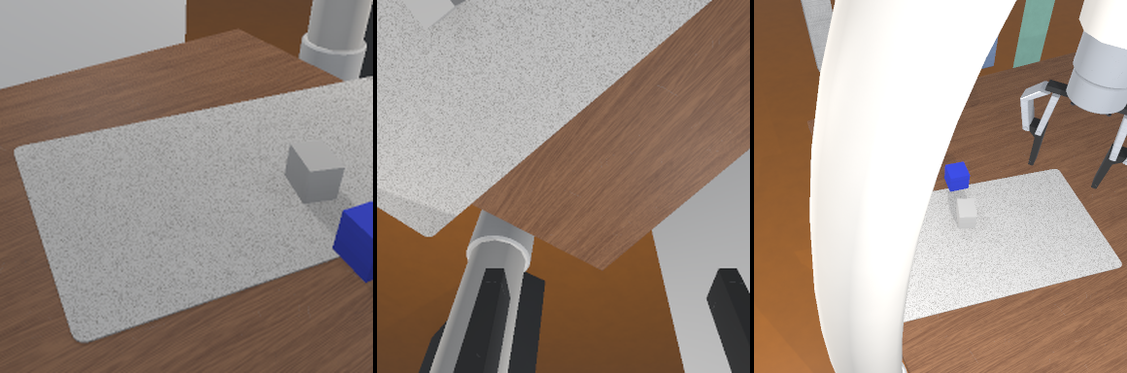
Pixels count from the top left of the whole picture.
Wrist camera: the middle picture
* **the spot at pixel (x=394, y=116) range from camera:** 374 millimetres
* **the spot at pixel (x=693, y=64) distance from the spot at pixel (x=529, y=76):** 161 millimetres
* **Euclidean the spot at pixel (x=472, y=44)–the spot at pixel (x=439, y=165):** 153 millimetres
* **the spot at pixel (x=534, y=305)–the spot at pixel (x=380, y=300) distance:** 804 millimetres
* **depth order the spot at pixel (x=472, y=44) vs the spot at pixel (x=439, y=165) - farther:** the spot at pixel (x=439, y=165)
* **depth to the spot at pixel (x=529, y=76):** 340 millimetres
